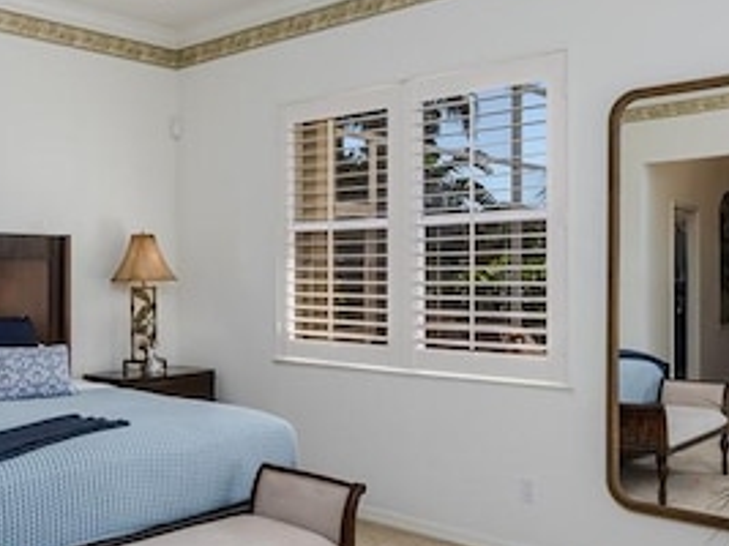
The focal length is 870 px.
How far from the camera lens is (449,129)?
4.53 m

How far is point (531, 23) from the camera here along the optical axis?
4.23 metres

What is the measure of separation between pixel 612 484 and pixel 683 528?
31cm

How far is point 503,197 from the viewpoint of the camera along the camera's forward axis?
14.2ft

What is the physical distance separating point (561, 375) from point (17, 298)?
2.90 meters

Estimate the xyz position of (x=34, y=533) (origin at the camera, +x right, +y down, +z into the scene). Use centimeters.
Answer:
(-104, 83, 260)

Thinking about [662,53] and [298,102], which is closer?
[662,53]

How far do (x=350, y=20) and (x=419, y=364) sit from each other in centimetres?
191

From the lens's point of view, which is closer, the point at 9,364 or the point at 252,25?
the point at 9,364

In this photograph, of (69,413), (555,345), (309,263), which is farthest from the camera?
(309,263)

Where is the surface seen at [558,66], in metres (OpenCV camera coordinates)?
(0.85, -0.93, 4.15)

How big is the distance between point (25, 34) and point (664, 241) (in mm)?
3573

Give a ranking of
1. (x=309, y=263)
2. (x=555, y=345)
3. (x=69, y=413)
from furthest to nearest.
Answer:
(x=309, y=263) > (x=555, y=345) > (x=69, y=413)

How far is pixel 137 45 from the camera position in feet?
18.0

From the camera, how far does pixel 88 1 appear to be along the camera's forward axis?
4.99 metres

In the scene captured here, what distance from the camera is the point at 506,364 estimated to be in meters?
4.32

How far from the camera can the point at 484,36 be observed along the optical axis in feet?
14.4

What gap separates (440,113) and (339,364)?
1468mm

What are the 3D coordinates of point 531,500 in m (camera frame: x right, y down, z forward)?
(0.75, 1.06, 4.20)

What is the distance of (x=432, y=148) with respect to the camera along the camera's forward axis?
4607 millimetres

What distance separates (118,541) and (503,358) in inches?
84.5

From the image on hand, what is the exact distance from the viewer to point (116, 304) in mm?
5389

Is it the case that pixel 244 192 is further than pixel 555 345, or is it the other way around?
pixel 244 192
